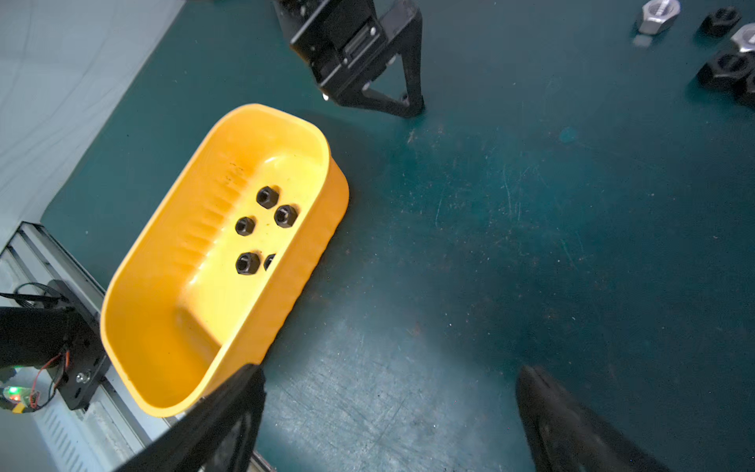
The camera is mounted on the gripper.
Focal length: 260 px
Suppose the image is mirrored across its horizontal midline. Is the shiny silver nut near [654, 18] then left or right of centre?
Right
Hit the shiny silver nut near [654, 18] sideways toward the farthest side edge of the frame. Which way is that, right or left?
Left
